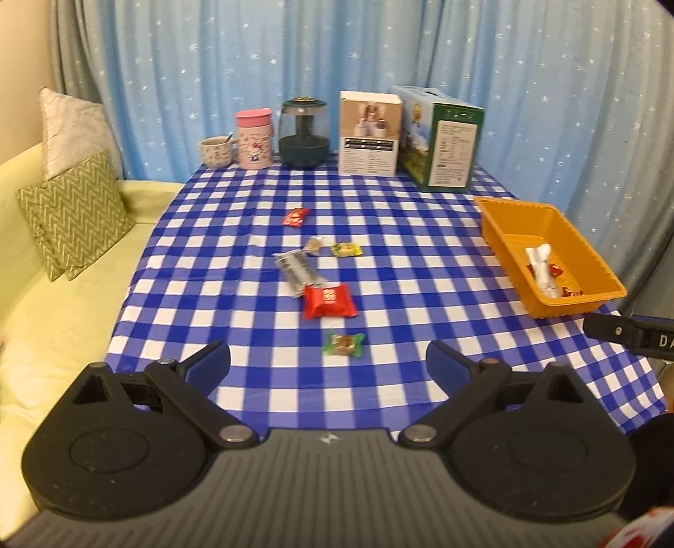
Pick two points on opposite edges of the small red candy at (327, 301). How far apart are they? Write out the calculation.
True size ≈ 6.2 cm
Endpoints: (304, 302), (352, 300)
Size in pixels = √((352 − 304)² + (302 − 300)²) = 48 px
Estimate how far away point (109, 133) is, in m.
1.010
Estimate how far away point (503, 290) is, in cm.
42.8
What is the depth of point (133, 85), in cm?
90.6
